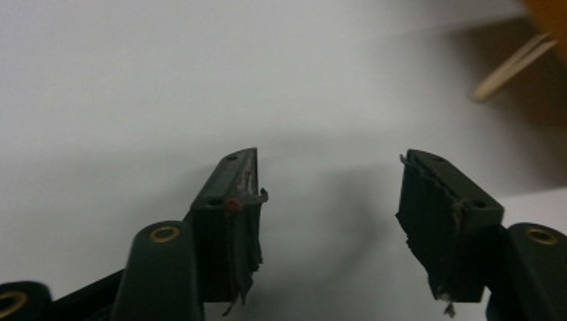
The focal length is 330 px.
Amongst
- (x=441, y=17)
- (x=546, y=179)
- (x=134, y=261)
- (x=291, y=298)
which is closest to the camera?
(x=134, y=261)

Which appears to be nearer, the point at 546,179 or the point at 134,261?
the point at 134,261

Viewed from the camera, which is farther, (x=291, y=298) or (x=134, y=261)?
(x=291, y=298)

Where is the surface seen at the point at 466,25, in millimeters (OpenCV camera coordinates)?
(101, -75, 179)

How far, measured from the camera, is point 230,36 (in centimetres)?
16.6

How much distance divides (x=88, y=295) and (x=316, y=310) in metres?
0.073

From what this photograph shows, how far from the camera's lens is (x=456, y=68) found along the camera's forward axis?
0.538 ft

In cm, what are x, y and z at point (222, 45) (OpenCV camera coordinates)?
(-2.9, -5.6, 16.3)

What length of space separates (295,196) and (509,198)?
90 millimetres

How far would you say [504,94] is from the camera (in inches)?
6.28

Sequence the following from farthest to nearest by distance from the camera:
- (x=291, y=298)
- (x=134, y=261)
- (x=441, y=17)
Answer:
(x=441, y=17), (x=291, y=298), (x=134, y=261)

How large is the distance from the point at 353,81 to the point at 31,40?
0.147 meters

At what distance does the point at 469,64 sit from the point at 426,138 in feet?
0.181

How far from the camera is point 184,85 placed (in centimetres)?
15.1

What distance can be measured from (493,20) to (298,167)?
14.7 centimetres

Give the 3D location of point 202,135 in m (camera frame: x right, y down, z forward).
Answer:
(-0.034, -0.011, 0.141)

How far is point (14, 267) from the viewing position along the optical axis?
0.116m

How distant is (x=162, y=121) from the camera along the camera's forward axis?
0.143 metres

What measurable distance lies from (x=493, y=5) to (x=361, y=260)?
0.167 metres

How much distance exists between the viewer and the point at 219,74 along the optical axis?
0.155 meters

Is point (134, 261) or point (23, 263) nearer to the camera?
point (134, 261)

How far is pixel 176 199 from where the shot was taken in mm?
129

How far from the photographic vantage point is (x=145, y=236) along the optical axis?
7.0cm
